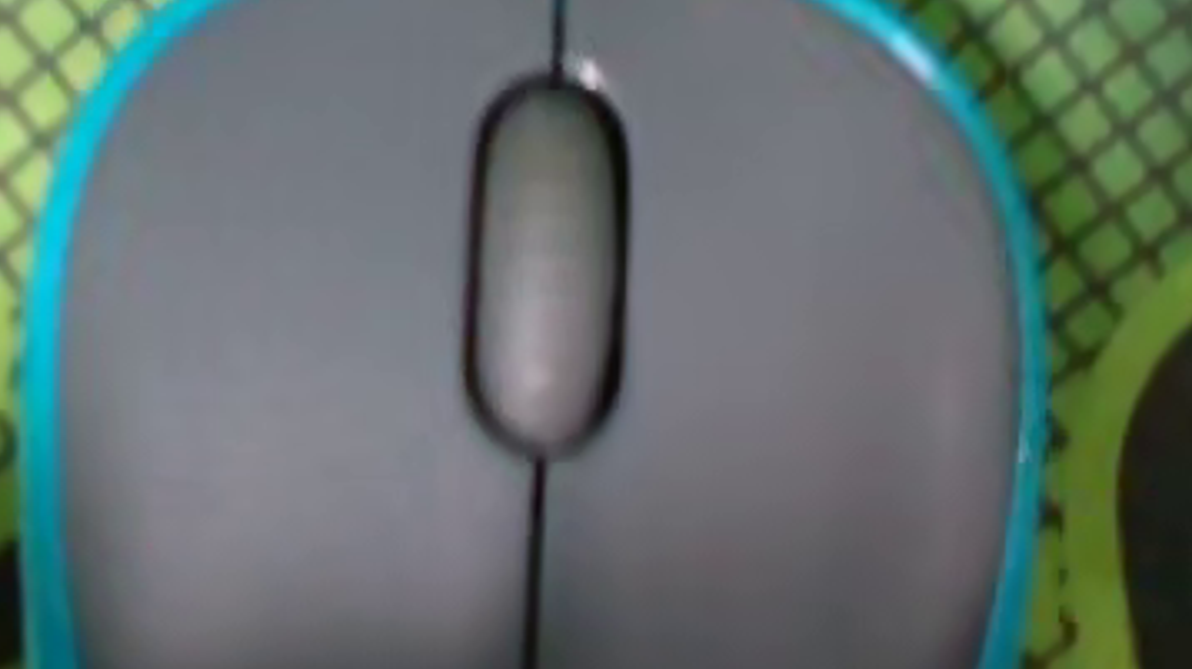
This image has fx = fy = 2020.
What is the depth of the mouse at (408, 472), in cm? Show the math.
Real size ~ 5.6 cm
Edge pixels: (21, 472), (1037, 472)
Size in pixels = 1037 - 21 = 1016 px
Distance from the camera = focal length * real size / size in pixels = 2020 * 5.6 / 1016 = 11.1 cm
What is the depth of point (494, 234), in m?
0.11
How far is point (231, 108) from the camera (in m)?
0.11
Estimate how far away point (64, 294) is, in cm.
11.3
